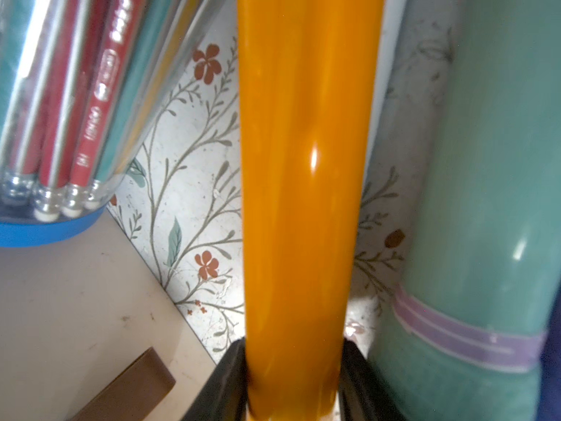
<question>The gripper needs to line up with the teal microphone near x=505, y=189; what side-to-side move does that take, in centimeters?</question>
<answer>right 4.6</answer>
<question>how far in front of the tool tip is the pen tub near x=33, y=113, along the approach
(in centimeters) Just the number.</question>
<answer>1.4</answer>
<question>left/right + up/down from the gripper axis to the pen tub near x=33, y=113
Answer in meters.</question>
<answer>left 0.079 and up 0.080</answer>
